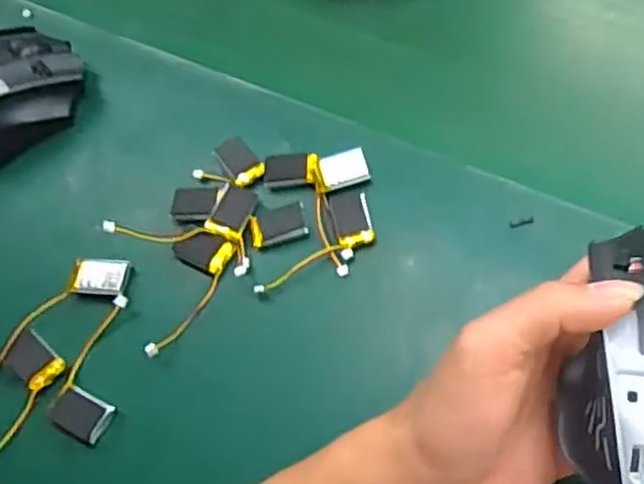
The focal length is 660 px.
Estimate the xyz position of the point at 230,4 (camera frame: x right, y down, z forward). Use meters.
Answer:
(-0.062, -0.174, 0.517)

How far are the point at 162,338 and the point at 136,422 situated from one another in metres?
0.045

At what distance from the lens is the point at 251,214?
1.323 feet

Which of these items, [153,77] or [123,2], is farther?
[123,2]

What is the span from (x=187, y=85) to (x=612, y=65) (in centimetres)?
28.1

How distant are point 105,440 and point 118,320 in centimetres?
6.6

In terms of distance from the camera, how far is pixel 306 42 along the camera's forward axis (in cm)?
48.0

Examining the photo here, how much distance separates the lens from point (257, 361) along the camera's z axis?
0.382m

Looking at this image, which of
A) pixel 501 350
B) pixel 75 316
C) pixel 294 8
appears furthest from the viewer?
pixel 294 8

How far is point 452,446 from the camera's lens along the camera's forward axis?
0.232 m

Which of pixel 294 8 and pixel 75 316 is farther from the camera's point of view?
pixel 294 8

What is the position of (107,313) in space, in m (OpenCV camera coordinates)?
(-0.115, 0.041, 0.411)

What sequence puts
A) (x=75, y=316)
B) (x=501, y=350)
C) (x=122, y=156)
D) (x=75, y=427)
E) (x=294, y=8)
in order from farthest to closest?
(x=294, y=8), (x=122, y=156), (x=75, y=316), (x=75, y=427), (x=501, y=350)

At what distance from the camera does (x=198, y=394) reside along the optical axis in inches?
14.97

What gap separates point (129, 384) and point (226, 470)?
0.225ft

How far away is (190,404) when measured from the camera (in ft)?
1.249

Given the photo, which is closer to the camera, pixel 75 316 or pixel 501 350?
pixel 501 350

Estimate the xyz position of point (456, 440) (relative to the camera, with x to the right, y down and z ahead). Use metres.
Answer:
(0.049, 0.071, 0.231)

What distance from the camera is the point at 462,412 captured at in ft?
0.743

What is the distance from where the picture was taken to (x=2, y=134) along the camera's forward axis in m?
0.460

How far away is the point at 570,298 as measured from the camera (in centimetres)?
22.1

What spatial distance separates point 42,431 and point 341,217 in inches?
7.42

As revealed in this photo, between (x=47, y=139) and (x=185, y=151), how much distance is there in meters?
0.094
